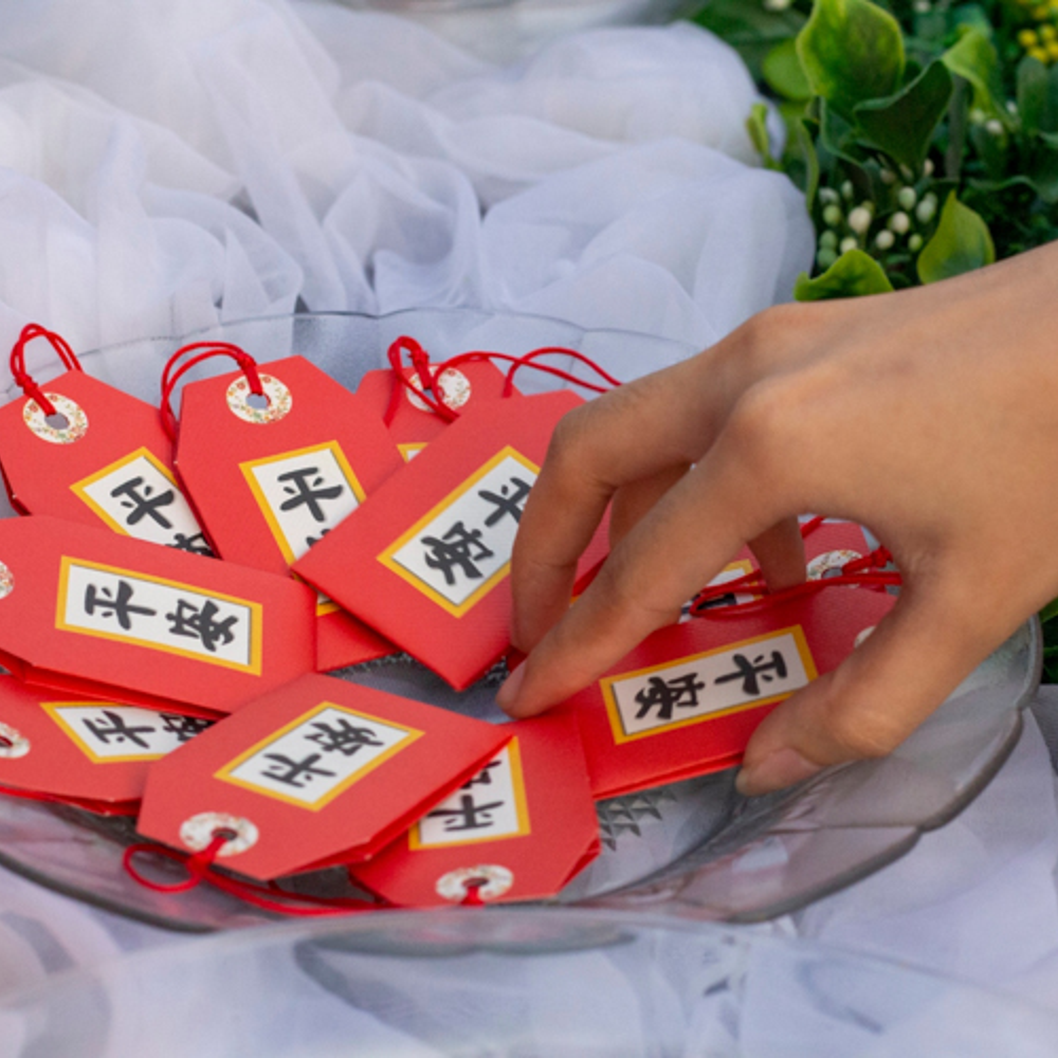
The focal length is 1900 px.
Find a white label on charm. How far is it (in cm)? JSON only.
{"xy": [707, 684], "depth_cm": 40.9}
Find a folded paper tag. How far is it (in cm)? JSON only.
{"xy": [125, 614], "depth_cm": 40.1}
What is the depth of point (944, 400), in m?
0.35
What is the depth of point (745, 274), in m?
0.52
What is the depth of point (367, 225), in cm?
54.8
